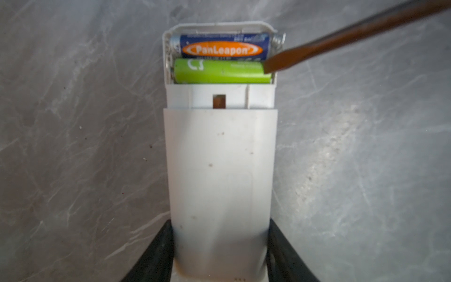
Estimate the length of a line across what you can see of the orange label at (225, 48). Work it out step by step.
Actual size ≈ 3.5 cm
Edges: (182, 48), (262, 49)
Apparent size = √((262 - 182)² + (49 - 48)²) = 80 px
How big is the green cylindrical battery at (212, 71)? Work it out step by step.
Actual size ≈ 3.9 cm
Edges: (173, 71), (263, 71)
Apparent size = 263 - 173 = 90 px
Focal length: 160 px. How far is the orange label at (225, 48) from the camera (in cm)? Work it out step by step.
Distance from the camera = focal length · actual size / apparent size = 160 · 3.5 / 80 = 7.0 cm
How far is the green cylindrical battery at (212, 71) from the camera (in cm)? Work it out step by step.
Distance from the camera = focal length · actual size / apparent size = 160 · 3.9 / 90 = 6.9 cm
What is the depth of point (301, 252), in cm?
9.7
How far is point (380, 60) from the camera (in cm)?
7.2
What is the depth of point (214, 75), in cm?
6.9
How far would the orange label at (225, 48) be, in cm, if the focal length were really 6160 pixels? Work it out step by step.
Distance from the camera = focal length · actual size / apparent size = 6160 · 3.5 / 80 = 269.5 cm
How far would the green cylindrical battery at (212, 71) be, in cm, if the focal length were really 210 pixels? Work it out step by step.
Distance from the camera = focal length · actual size / apparent size = 210 · 3.9 / 90 = 9.1 cm
